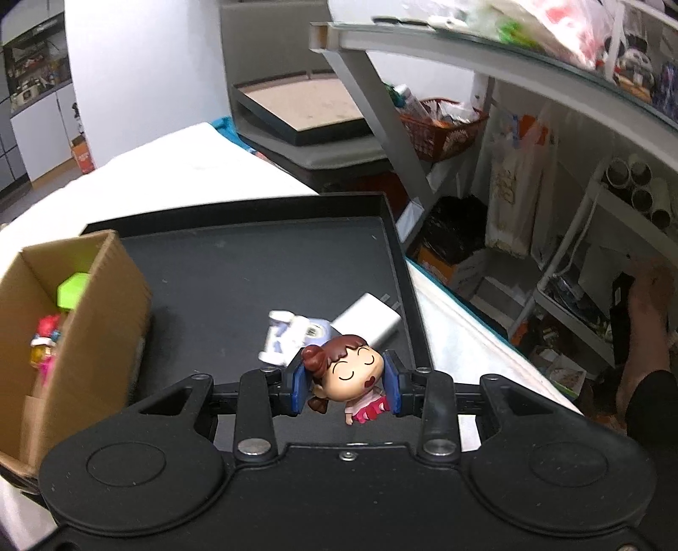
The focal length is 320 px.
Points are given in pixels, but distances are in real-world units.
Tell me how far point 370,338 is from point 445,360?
0.219ft

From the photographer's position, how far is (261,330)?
26.9cm

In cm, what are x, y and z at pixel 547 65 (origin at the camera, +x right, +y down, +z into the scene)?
(14.7, -15.9, 15.9)

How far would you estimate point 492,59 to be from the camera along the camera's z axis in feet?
0.635

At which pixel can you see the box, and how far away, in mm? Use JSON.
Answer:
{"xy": [85, 339], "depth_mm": 156}

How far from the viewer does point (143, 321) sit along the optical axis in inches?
9.21

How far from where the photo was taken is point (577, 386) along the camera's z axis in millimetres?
445

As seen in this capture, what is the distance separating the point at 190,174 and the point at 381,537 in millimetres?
574

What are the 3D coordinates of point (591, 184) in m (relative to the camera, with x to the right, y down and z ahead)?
(0.388, -0.152, 0.378)

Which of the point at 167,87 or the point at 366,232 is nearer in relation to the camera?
the point at 366,232

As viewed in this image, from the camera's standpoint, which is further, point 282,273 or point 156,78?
point 156,78

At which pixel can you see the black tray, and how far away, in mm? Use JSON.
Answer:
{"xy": [254, 254], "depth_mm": 331}

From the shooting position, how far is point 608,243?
0.527 metres

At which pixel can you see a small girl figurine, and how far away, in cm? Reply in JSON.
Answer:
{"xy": [350, 375], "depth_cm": 11.8}

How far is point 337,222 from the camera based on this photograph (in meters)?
0.366

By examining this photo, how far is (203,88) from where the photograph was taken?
1.333 m

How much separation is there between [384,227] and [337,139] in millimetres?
358

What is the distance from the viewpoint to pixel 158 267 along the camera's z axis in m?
0.317

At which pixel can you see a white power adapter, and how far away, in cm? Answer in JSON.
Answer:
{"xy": [367, 324], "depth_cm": 25.3}

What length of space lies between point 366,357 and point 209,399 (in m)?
0.064

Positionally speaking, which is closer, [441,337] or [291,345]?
[291,345]
